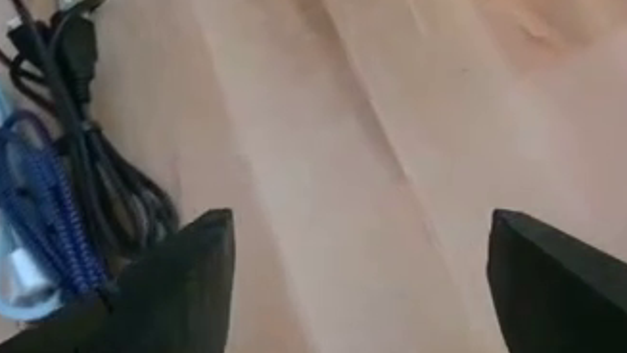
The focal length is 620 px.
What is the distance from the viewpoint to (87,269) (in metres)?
0.20

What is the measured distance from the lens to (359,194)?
0.640 ft

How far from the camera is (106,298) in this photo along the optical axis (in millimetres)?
73

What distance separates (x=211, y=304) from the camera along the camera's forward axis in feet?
0.29

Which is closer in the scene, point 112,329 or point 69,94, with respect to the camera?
point 112,329

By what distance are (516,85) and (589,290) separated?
12.1cm

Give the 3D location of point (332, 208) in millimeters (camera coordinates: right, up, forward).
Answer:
(6, -10, 197)

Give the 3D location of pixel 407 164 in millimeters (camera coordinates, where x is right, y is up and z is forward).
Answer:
(29, 4, 192)

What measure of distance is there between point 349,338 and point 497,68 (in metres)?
0.09

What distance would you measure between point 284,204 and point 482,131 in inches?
2.60

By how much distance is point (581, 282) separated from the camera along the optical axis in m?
0.08

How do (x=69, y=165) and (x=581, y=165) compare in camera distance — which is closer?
(x=581, y=165)

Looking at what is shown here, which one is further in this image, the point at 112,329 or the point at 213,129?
the point at 213,129

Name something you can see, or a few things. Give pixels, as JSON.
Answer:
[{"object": "cable", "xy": [48, 208]}]

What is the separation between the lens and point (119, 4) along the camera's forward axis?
0.25 metres

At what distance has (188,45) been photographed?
0.760ft

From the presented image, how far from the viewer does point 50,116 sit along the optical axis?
23.9 centimetres

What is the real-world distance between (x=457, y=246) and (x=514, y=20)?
73mm
